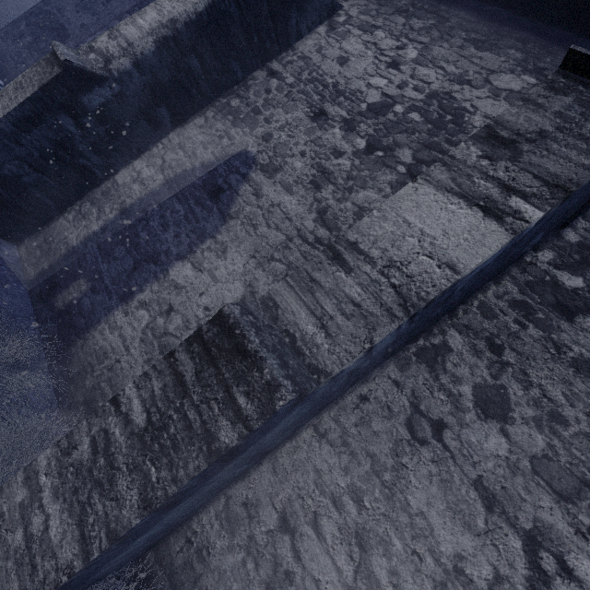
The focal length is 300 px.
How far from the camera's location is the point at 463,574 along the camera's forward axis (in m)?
1.89

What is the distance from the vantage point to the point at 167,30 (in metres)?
3.48

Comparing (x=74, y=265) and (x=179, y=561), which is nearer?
(x=179, y=561)

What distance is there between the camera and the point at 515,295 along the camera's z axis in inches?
94.9

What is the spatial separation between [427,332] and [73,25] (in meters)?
12.1

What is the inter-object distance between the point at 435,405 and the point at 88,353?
137 inches

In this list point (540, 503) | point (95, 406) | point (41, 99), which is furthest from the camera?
point (41, 99)

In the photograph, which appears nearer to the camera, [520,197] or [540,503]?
[520,197]

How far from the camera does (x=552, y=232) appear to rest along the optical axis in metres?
2.48

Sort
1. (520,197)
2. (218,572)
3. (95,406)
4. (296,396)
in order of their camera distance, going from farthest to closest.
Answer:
(95,406)
(218,572)
(520,197)
(296,396)

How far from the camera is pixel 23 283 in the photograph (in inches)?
151

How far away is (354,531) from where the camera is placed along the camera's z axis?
2104 mm

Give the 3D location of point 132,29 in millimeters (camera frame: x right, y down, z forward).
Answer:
(-1934, -3161, 3506)

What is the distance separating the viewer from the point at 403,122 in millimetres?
3340

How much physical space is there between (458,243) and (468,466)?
161 cm

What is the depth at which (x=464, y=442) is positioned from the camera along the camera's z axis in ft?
7.02

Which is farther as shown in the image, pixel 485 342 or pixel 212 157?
pixel 212 157

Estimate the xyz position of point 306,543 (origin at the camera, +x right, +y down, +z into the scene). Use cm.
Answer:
(8, 181, 214)

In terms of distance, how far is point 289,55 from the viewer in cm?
429

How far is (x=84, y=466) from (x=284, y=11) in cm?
540

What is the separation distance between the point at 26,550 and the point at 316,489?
1.69 meters

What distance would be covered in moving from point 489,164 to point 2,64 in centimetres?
1313

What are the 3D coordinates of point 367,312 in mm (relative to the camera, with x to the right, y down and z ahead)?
(380, 90, 1550)
